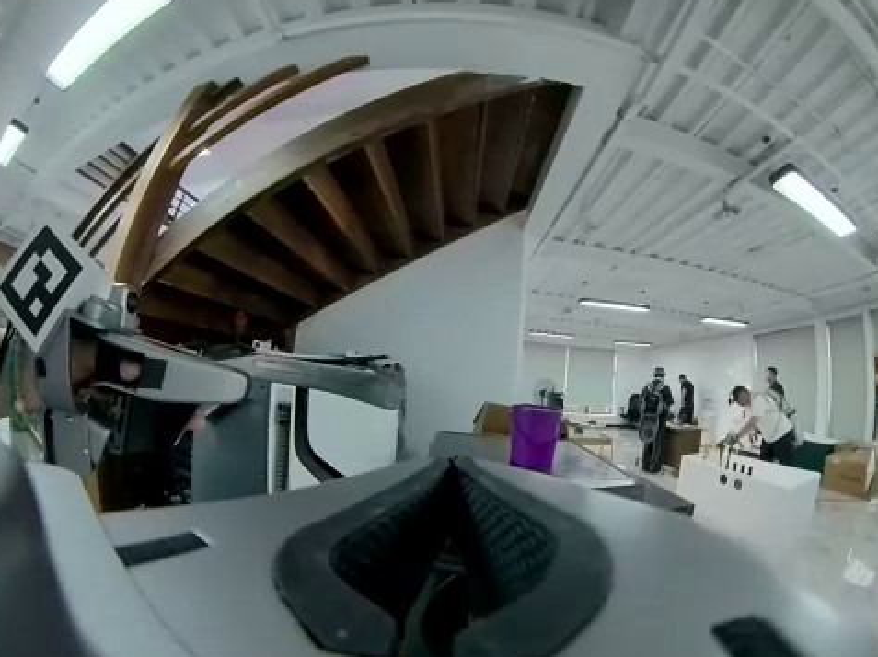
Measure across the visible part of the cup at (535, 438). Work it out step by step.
Actual size: about 14.8 cm
Edges: (511, 437), (559, 439)
Apparent size = sqrt((559 - 511)^2 + (439 - 437)^2) = 48 px
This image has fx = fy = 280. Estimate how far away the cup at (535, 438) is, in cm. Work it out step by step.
Depth = focal length * actual size / apparent size = 280 * 14.8 / 48 = 86.3 cm
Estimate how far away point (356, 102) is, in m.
0.972
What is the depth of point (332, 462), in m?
0.714
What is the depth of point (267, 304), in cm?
172.0
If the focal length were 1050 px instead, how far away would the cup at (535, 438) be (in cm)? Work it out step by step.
Depth = focal length * actual size / apparent size = 1050 * 14.8 / 48 = 323.8 cm
